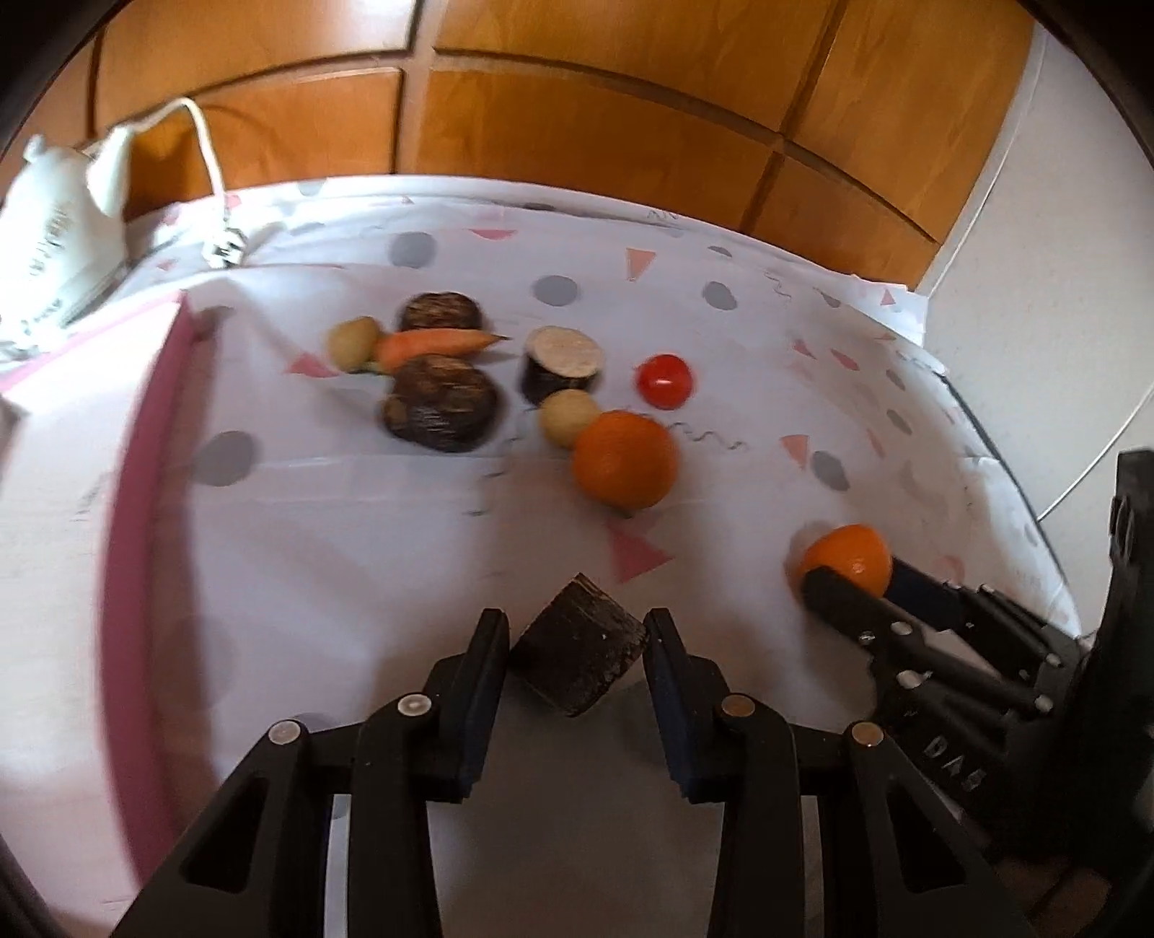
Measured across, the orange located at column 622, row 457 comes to 38mm.
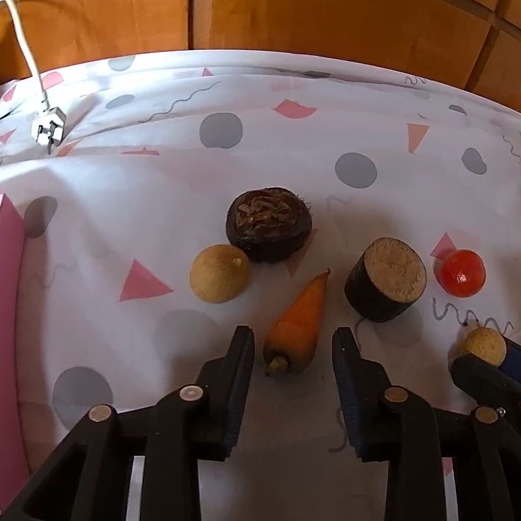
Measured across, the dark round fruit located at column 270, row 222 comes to 43mm.
